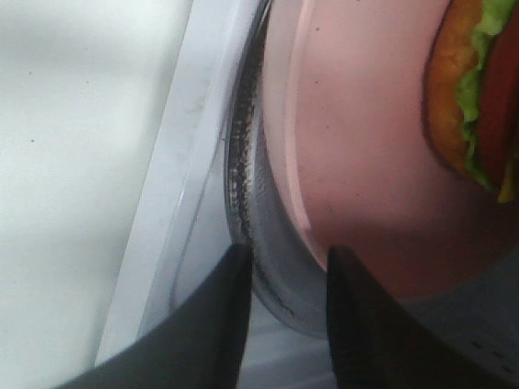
How far should I advance the hand so its fingertips are level with the burger @ (501, 95) in millimetres?
Answer:
45 mm from the fingertips.
quick one: wrist camera frame, up or down for the fingers to point at the burger @ (501, 95)
Answer:
Looks like up.
Looking at the image, is the burger @ (501, 95) situated on the gripper's left or right?
Answer:
Right!
fingertips to the round pink plate @ (368, 140) under 39 mm? Return a boolean.
Answer:
false
